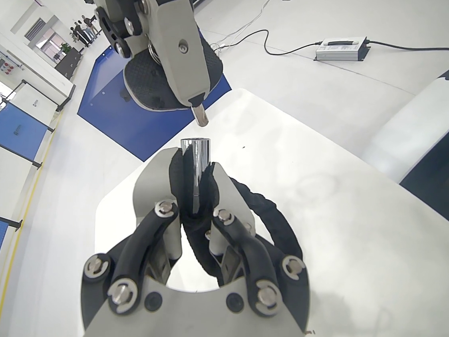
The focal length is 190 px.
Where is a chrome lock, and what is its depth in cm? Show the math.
Location: (195, 160)
Edges: (195, 137), (196, 212)
Size in pixels = √((196 − 195)² + (212 − 137)²) = 75 px
Real size ≈ 4.7 cm
Depth = focal length × real size ÷ size in pixels = 190 × 4.7 ÷ 75 = 11.9 cm
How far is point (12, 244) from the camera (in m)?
2.51
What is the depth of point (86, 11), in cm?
534.6
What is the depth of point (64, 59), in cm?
582.2
